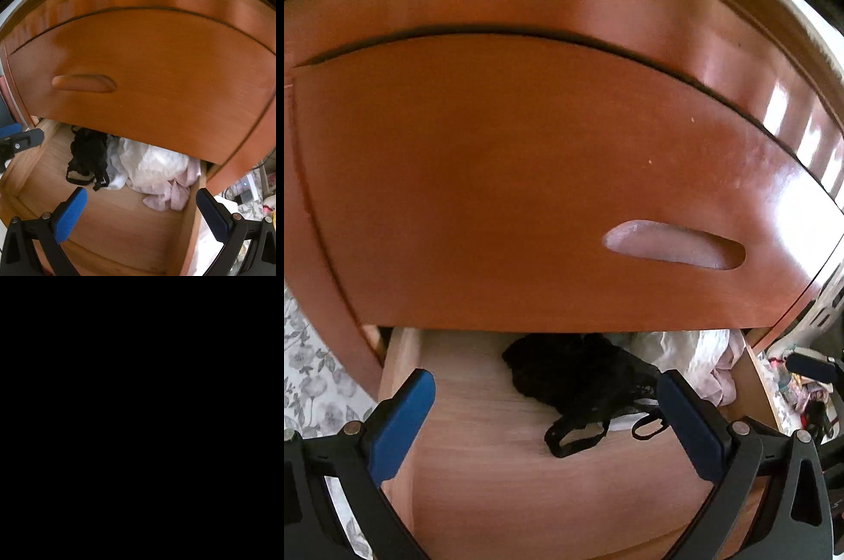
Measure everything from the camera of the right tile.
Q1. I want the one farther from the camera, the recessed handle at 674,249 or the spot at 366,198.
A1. the recessed handle at 674,249

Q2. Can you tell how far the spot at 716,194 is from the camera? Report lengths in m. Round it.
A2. roughly 0.11 m

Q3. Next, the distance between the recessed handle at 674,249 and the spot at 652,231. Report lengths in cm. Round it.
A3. roughly 2 cm

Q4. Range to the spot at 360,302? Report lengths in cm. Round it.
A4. roughly 12 cm

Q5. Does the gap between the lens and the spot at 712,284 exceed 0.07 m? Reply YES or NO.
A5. YES

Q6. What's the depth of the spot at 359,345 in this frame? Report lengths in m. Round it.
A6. roughly 0.15 m

